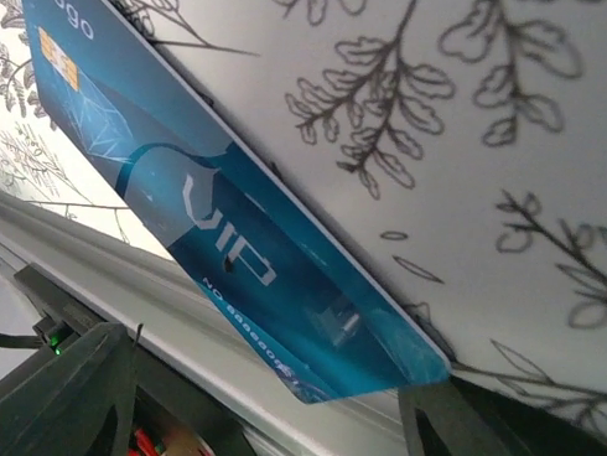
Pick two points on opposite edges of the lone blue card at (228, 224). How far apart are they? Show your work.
Real span ≈ 8.6 cm
Opposite edges: (23, 7), (385, 389)
Apparent span = √((385 − 23)² + (389 − 7)²) = 526 px
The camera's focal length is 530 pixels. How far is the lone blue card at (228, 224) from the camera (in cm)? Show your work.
Depth = focal length × real span ÷ apparent span = 530 × 8.6 ÷ 526 = 8.7 cm
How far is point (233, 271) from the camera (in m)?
0.092
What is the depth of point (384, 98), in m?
0.047
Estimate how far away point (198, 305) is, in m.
0.161
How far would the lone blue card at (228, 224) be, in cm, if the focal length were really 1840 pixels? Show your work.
Depth = focal length × real span ÷ apparent span = 1840 × 8.6 ÷ 526 = 30.1 cm
